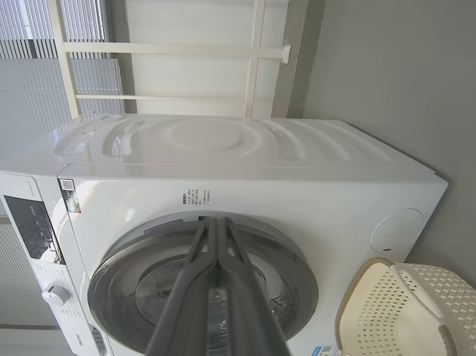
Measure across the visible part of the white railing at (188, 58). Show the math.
Actual size ≈ 88.3 cm
Edge pixels: (58, 58), (288, 58)
Size in pixels = 288 - 58 = 230 px
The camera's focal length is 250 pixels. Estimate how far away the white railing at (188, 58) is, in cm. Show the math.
Depth = focal length × actual size / size in pixels = 250 × 88.3 / 230 = 96.0 cm
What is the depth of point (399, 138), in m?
0.550
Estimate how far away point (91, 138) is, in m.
0.530
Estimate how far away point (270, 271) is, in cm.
48.1
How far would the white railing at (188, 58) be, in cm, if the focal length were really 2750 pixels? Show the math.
Depth = focal length × actual size / size in pixels = 2750 × 88.3 / 230 = 1055.8 cm
